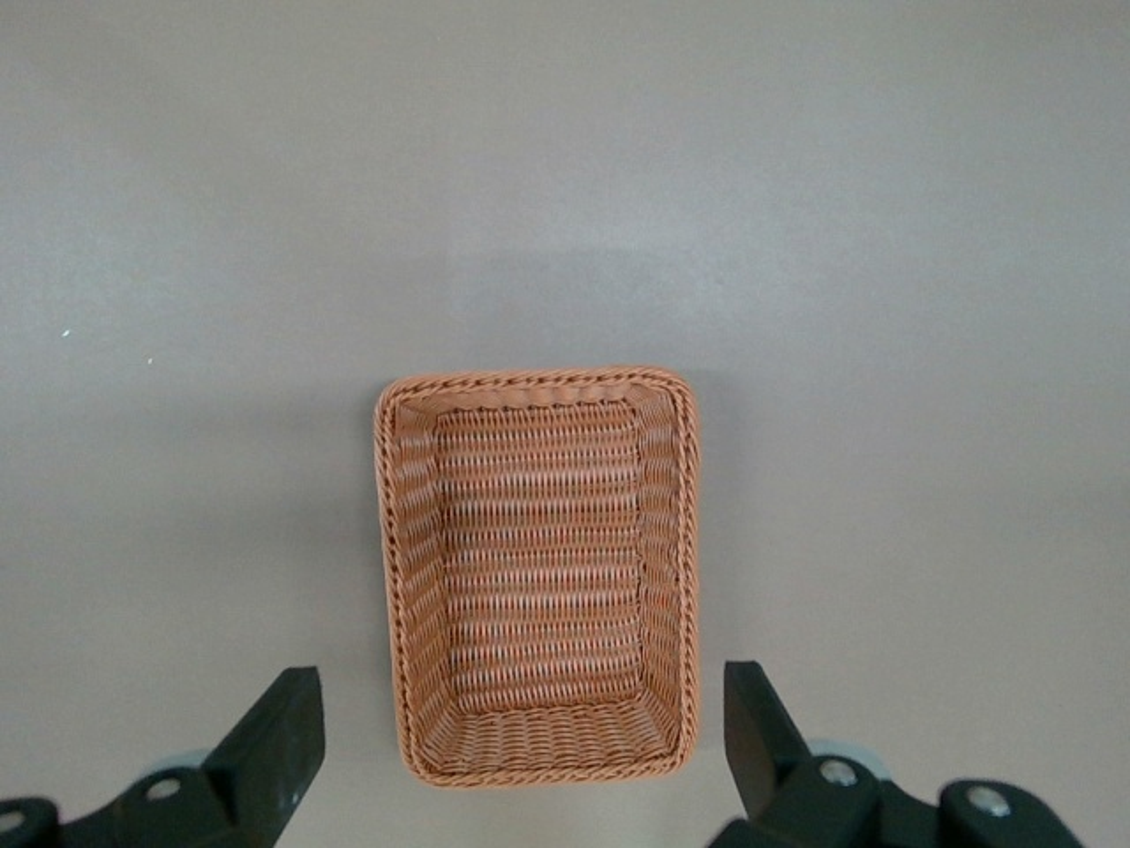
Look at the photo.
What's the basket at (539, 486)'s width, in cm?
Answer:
24.2
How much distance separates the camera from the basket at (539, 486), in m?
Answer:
0.577
